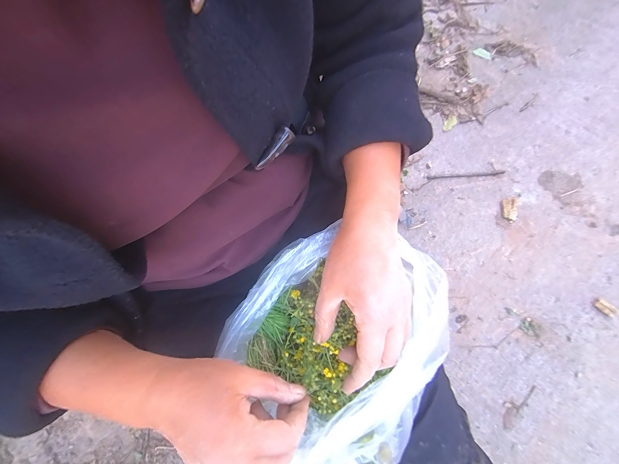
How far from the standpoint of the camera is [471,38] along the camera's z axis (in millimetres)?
972

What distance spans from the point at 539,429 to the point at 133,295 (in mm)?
724

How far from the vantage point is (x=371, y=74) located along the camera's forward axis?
10.15 inches

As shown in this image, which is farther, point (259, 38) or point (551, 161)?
point (551, 161)

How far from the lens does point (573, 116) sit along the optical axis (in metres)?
0.827

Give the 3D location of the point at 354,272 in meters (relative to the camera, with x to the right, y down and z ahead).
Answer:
(0.036, 0.033, 0.231)

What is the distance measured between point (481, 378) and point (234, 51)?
692 millimetres

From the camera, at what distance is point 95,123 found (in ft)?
0.489

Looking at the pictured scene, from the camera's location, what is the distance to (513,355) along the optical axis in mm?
590

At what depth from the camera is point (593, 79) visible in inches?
34.92

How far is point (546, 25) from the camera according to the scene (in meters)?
0.992

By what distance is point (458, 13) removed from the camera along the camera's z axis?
1.043 metres

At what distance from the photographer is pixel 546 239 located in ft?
2.265

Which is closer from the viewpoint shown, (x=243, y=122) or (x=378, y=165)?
(x=243, y=122)

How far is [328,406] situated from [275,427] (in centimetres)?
7.1

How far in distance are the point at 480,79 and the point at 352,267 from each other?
3.181 feet

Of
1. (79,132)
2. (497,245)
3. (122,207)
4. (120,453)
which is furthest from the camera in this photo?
(497,245)

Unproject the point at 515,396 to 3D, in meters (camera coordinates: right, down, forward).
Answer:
(0.403, 0.321, 0.560)

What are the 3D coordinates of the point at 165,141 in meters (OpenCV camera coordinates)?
(-0.085, -0.053, 0.170)

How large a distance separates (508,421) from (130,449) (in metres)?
0.730

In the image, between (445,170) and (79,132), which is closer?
(79,132)

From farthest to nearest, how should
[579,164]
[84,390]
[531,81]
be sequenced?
[531,81] > [579,164] > [84,390]

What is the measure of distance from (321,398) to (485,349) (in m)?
0.495
